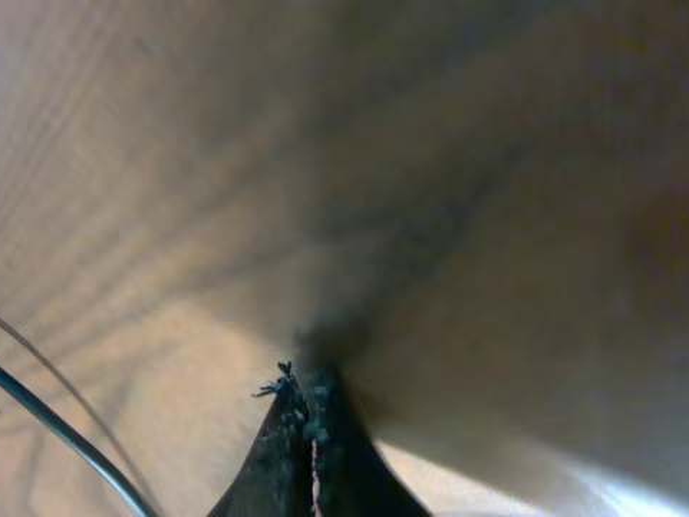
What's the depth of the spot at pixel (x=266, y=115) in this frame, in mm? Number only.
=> 77
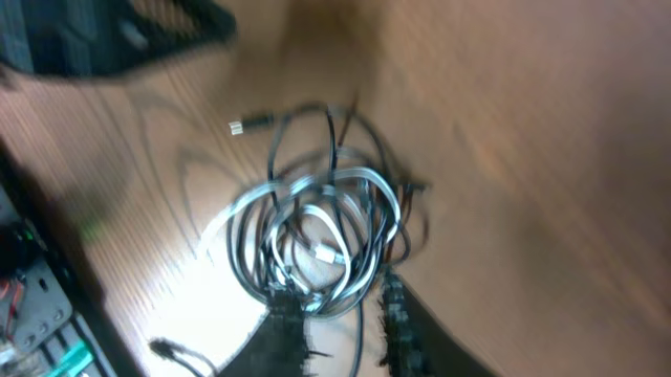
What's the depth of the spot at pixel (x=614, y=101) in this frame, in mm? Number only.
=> 304
